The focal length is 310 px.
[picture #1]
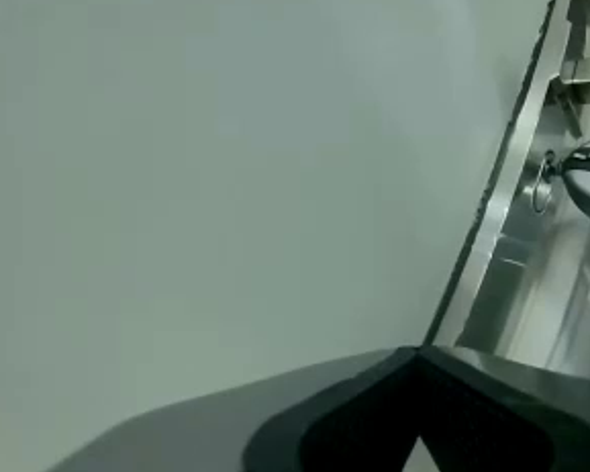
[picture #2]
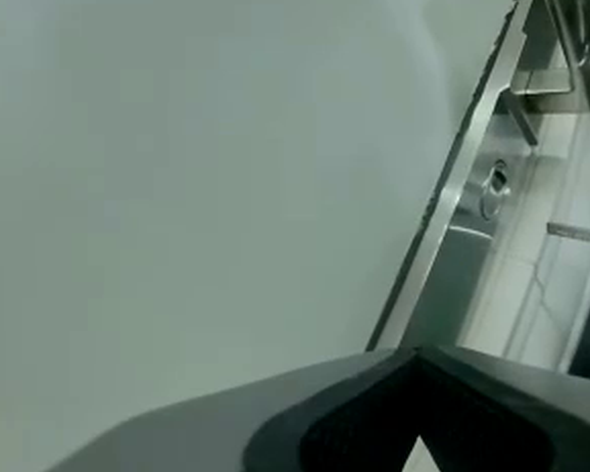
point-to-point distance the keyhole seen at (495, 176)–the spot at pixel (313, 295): 12.1 centimetres
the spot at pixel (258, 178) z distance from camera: 10.8 centimetres
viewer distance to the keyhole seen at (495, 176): 14.7 centimetres
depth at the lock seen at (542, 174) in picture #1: 12.6 centimetres
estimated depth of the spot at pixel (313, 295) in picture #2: 12.8 centimetres
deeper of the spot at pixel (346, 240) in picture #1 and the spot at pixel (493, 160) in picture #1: the spot at pixel (493, 160) in picture #1
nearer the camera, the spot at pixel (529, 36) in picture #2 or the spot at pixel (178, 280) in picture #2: the spot at pixel (178, 280) in picture #2
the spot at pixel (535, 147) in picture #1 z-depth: 11.9 centimetres
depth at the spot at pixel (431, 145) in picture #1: 10.7 centimetres
